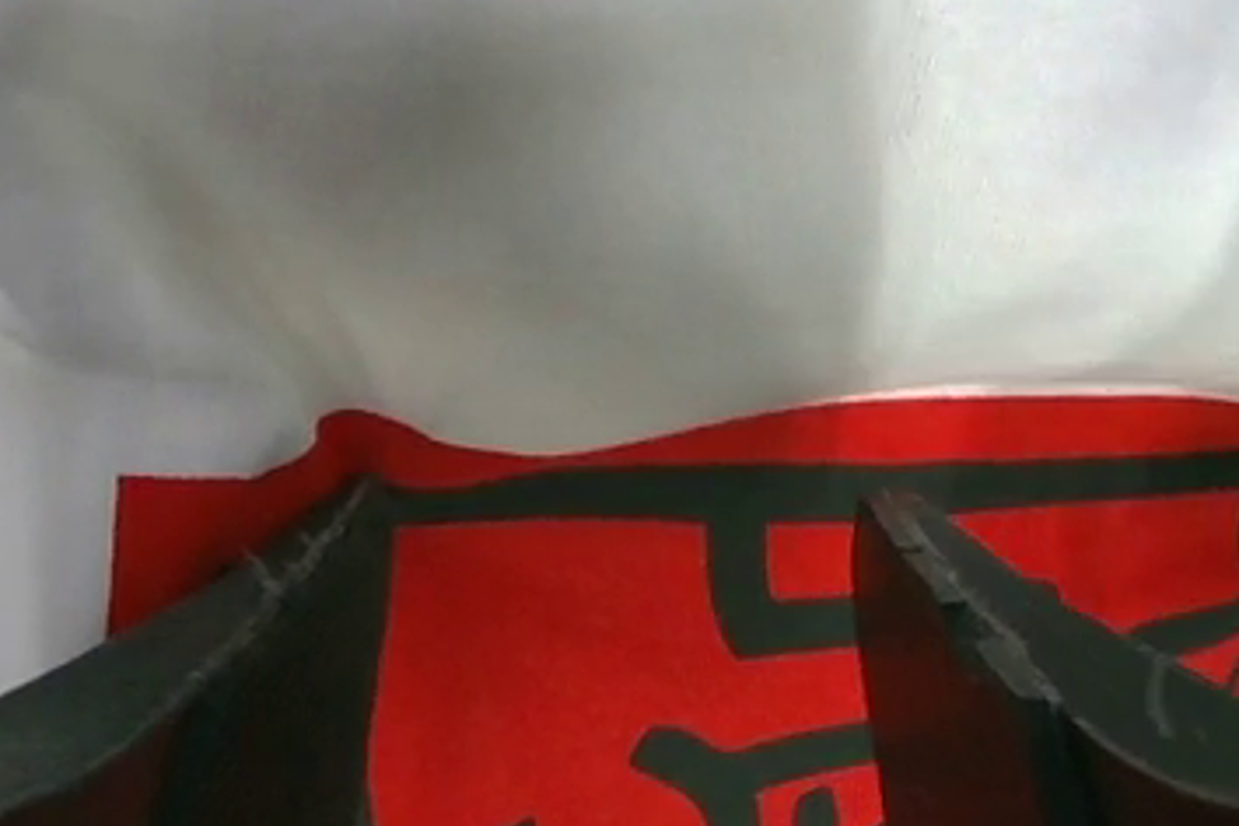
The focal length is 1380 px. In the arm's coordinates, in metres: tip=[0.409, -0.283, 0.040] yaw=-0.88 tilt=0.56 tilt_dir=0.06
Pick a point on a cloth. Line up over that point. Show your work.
Cloth: pixel (614, 120)
Going straight down, the gripper lands at: (614, 484)
Offset right in the picture ≈ -0.004 m
Offset up in the picture ≈ 0.044 m
Picture right, in the arm's axes = (cos(yaw), sin(yaw)) = (cos(-0.88), sin(-0.88)) = (0.637, -0.771)
Picture up, in the arm's axes = (-sin(yaw), cos(yaw)) = (0.771, 0.637)
Move = offset right × picture right + offset up × picture up = -0.004 × (0.637, -0.771) + 0.044 × (0.771, 0.637) = (0.031, 0.031) m
Target = tip + move = (0.409, -0.283) + (0.031, 0.031) = (0.440, -0.252) m
Length of the move = √(0.031² + 0.031²) = 0.044 m
Lined up before moving (within 0.02 m)? 0.044 ≥ 0.02, so no
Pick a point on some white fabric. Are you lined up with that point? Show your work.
White fabric: pixel (484, 61)
Going straight down, the gripper lands at: (614, 484)
Offset right in the picture ≈ -0.015 m
Offset up in the picture ≈ 0.051 m
Picture right, in the arm's axes = (cos(yaw), sin(yaw)) = (cos(-0.88), sin(-0.88)) = (0.637, -0.771)
Picture up, in the arm's axes = (-sin(yaw), cos(yaw)) = (0.771, 0.637)
Move = offset right × picture right + offset up × picture up = -0.015 × (0.637, -0.771) + 0.051 × (0.771, 0.637) = (0.030, 0.044) m
Target = tip + move = (0.409, -0.283) + (0.030, 0.044) = (0.439, -0.239) m
Length of the move = √(0.030² + 0.044²) = 0.053 m
Lined up (within 0.02 m)? 0.053 ≥ 0.02, so no
